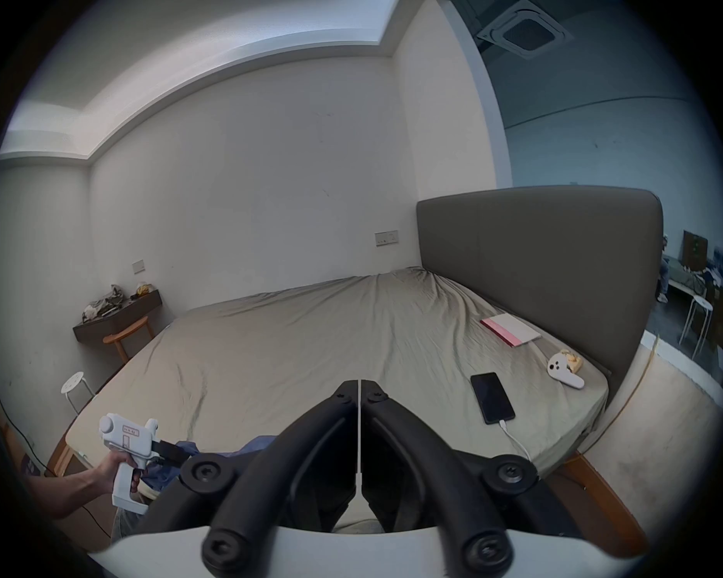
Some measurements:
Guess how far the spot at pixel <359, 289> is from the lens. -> It's about 52.8 inches away.
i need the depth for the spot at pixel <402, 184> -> The camera is 58.5 inches from the spot at pixel <402, 184>.
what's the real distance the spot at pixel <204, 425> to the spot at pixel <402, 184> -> I get 68.1 inches.
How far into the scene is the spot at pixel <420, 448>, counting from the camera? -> Somewhere near 2.2 inches.
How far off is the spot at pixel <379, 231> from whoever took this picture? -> 61.5 inches from the camera.
